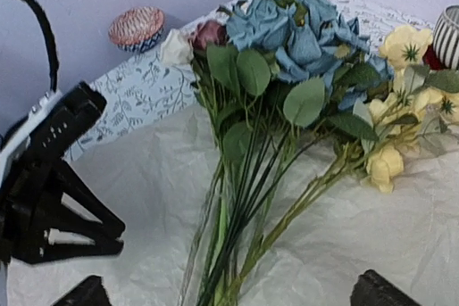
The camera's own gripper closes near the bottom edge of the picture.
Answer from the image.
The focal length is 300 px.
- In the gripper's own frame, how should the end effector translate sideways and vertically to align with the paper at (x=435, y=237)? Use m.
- 0.188 meters to the right, then 0.089 meters down
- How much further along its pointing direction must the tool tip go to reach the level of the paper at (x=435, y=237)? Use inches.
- roughly 3.9 inches
